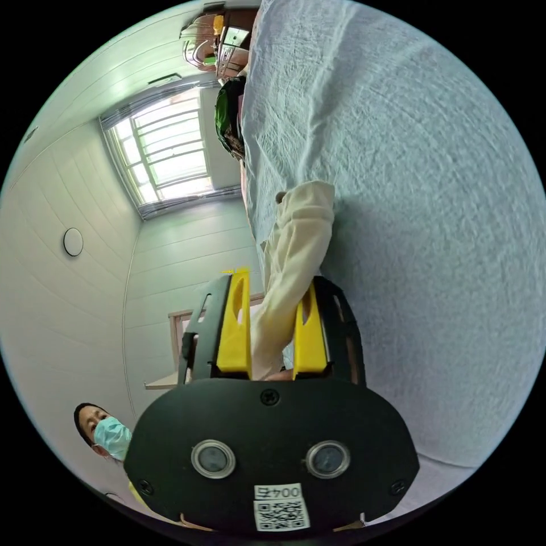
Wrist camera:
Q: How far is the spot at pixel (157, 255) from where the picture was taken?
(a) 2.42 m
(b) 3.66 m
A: a
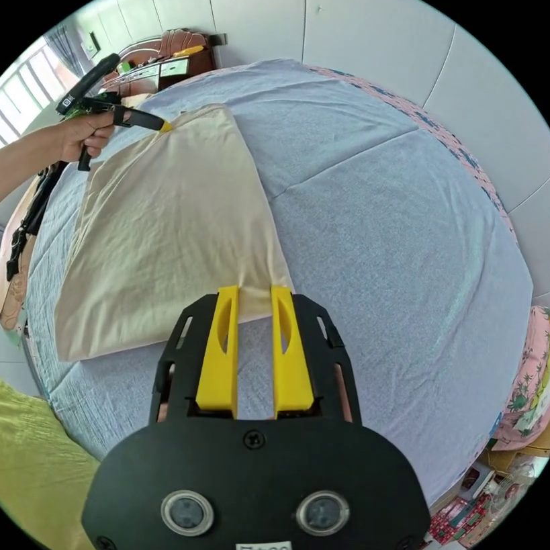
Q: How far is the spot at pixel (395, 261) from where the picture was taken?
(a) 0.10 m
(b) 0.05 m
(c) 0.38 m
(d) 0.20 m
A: d
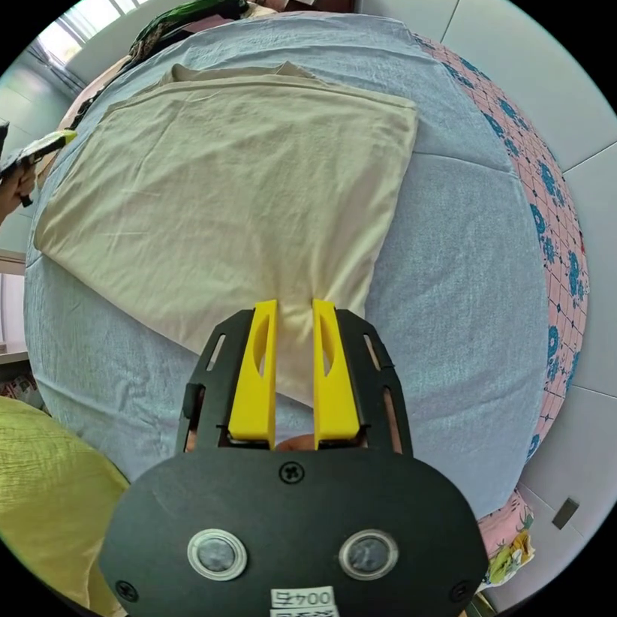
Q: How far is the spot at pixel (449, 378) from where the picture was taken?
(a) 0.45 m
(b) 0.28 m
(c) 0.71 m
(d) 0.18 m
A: d
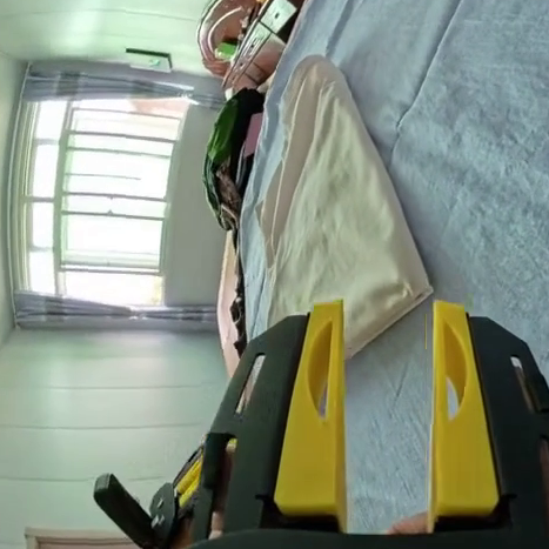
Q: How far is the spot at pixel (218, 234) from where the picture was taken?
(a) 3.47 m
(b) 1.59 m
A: a
